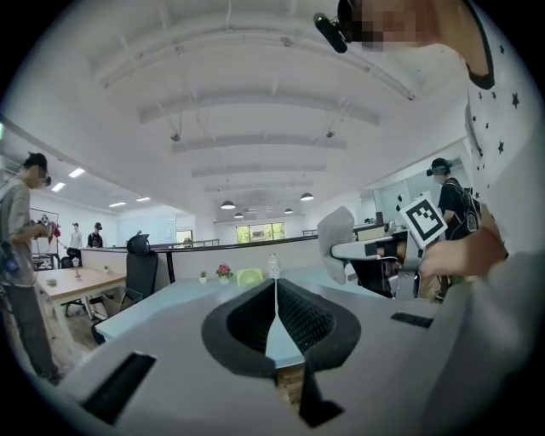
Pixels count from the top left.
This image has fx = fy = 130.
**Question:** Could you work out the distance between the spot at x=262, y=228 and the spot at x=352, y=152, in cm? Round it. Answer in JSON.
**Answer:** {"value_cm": 509}

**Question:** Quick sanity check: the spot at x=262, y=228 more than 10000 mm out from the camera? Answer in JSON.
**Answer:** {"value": false}

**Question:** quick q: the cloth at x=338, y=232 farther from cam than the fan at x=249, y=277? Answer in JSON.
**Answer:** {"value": false}

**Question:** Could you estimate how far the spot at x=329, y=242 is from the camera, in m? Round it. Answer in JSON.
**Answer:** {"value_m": 0.22}

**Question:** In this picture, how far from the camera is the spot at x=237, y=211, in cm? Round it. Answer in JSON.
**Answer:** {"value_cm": 651}

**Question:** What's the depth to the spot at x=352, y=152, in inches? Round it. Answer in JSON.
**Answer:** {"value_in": 148}

